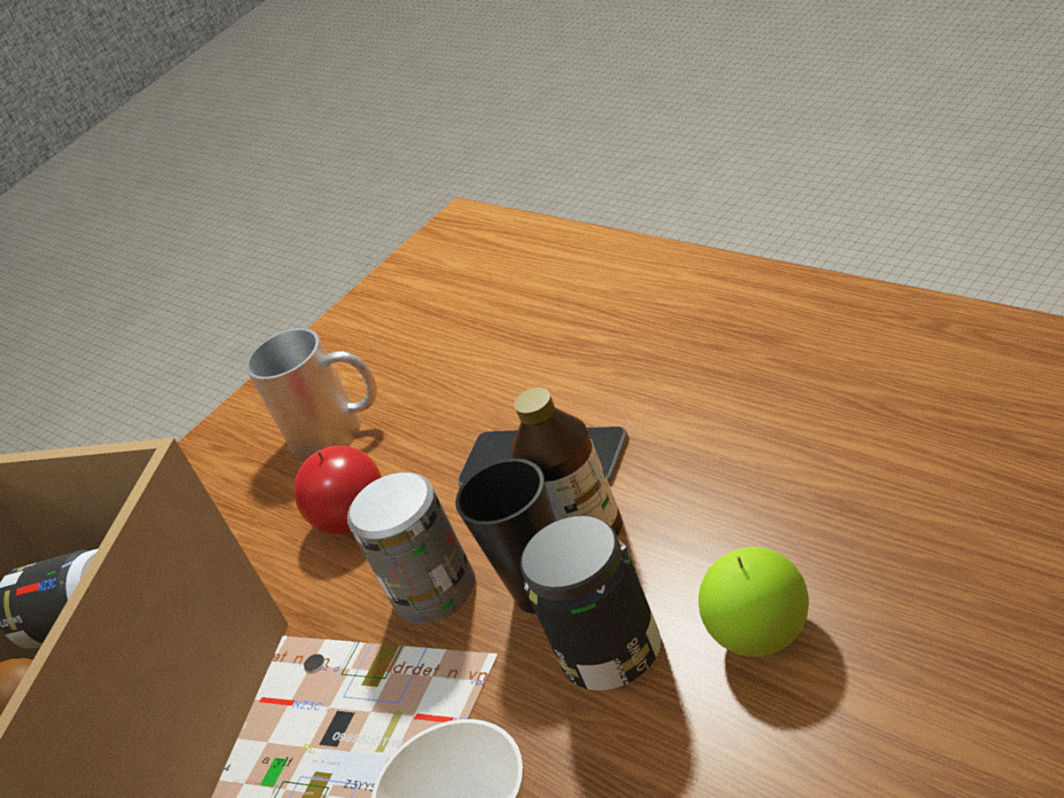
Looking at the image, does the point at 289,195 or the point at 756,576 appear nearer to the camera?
the point at 756,576

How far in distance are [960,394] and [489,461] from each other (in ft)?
1.37

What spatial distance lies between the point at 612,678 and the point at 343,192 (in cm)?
270.7

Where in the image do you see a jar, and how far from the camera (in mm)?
(590,603), 1096 mm

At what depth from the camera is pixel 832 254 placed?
9.462 feet

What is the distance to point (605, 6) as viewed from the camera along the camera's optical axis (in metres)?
4.04

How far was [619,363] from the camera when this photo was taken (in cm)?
146.4

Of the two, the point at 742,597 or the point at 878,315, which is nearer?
the point at 742,597

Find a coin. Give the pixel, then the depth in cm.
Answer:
[314, 662], 127.8 cm

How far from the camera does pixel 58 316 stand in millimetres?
3688

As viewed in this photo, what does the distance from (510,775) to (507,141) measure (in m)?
2.69

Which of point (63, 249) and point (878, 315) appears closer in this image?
point (878, 315)

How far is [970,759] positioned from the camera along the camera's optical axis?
3.323 feet

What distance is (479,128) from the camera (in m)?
3.74

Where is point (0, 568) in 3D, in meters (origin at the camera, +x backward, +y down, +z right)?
(-1.278, 0.141, -0.441)

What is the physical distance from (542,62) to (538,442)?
2833 mm

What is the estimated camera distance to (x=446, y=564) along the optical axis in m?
1.25

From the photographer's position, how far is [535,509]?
1.18 m

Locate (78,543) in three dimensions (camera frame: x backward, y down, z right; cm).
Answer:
(-130.2, 12.3, -38.4)
